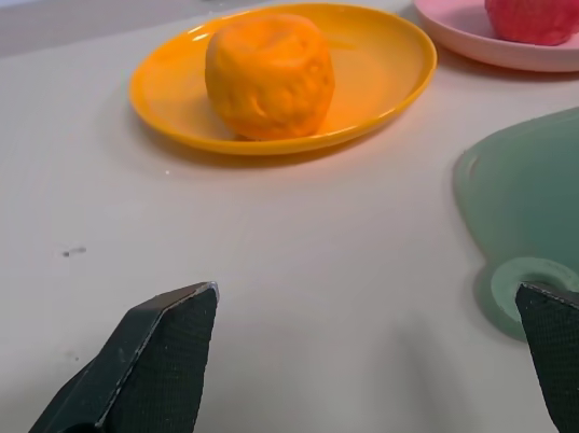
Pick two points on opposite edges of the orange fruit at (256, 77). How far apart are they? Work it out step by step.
Physical size ≈ 6.6 cm
Opposite edges: (205, 79), (333, 75)
Apparent size = √((333 − 205)² + (79 − 75)²) = 128 px
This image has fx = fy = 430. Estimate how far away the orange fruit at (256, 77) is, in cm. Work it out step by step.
Depth = focal length × physical size ÷ apparent size = 430 × 6.6 ÷ 128 = 22.2 cm
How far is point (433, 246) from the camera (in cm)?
18.5
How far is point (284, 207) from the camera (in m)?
0.21
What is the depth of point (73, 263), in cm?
19.6
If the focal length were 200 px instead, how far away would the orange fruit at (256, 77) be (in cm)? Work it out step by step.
Depth = focal length × physical size ÷ apparent size = 200 × 6.6 ÷ 128 = 10.3 cm
